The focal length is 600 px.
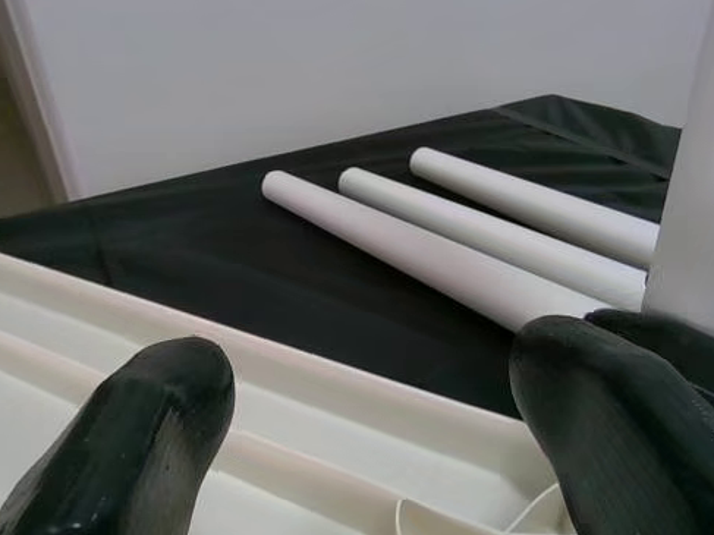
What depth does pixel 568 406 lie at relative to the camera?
0.282 feet

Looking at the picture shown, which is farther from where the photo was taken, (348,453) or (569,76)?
(569,76)

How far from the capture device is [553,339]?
9.2cm

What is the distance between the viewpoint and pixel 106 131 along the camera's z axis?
23.12 inches

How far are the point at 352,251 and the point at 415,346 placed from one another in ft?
0.36

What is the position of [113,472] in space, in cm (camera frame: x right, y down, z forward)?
(-2.5, 2.1, 6.0)

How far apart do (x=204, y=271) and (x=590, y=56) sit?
63.9 centimetres

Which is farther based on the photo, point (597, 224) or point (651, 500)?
point (597, 224)

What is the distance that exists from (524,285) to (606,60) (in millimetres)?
622

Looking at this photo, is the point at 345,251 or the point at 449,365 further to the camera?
the point at 345,251

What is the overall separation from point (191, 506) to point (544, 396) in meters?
0.06

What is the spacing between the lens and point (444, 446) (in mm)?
261

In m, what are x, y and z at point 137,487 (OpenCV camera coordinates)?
(-0.023, 0.023, 0.060)

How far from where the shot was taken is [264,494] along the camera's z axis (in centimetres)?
24.2

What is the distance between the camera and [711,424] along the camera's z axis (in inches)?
2.65

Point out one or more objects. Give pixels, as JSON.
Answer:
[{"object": "white wall", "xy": [357, 40]}]

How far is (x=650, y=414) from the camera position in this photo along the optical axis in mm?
69

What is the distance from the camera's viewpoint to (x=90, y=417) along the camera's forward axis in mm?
68
